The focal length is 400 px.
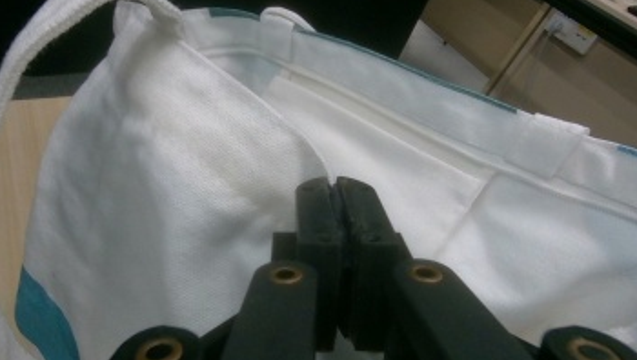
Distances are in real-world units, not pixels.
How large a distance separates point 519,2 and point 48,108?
1.62m

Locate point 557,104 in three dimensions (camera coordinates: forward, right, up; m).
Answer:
(1.473, 0.859, 0.272)

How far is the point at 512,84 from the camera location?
1584 millimetres

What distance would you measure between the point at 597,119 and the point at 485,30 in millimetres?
554

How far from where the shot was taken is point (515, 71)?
1.56 meters

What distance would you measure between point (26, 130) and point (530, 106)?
1.61 m

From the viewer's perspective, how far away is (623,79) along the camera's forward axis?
1.30 m

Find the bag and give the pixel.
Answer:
(182, 191)

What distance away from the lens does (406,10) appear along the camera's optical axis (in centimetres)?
137.4

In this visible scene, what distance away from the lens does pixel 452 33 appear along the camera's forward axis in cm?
178.5

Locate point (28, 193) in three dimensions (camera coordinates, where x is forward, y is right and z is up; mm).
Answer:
(365, -282, -13)

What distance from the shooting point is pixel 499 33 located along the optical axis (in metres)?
1.60

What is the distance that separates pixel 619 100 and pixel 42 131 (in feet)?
5.15

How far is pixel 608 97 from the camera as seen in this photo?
4.404 ft

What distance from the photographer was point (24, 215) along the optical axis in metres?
0.35
